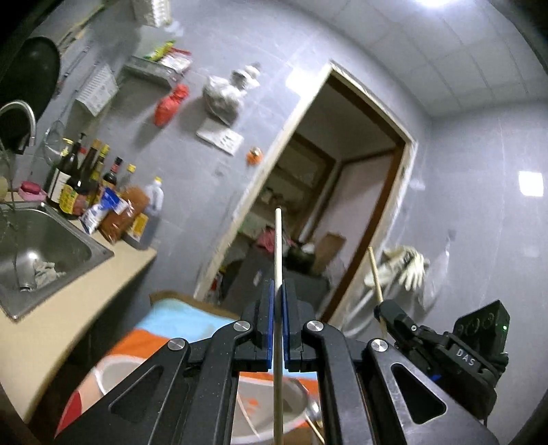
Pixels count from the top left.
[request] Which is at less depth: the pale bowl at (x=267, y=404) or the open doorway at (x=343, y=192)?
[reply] pale bowl
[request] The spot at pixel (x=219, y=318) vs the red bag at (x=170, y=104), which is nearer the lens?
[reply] spot at pixel (x=219, y=318)
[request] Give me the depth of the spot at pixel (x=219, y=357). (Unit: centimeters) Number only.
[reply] 6.2
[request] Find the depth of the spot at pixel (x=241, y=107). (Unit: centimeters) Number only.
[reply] 74.7
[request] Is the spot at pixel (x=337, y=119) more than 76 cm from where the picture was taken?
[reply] Yes.
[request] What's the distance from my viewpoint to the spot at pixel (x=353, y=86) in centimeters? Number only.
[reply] 92.0
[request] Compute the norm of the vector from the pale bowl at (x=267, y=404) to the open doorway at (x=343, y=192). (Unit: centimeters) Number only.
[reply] 195.8
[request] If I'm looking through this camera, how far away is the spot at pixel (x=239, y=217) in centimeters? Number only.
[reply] 81.9
